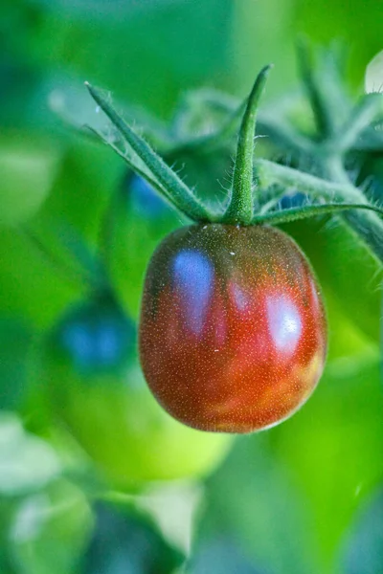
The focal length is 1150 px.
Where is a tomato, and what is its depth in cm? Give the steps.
Location: (232, 327)
Opposite edges: (220, 226), (241, 430)
Size in pixels = sqrt((241 - 220)^2 + (430 - 226)^2) = 205 px
Actual size ≈ 3.0 cm
Depth = focal length * actual size / size in pixels = 1150 * 3.0 / 205 = 16.8 cm
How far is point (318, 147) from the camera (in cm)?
20.5
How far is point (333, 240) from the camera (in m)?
0.214
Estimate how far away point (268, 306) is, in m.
0.166
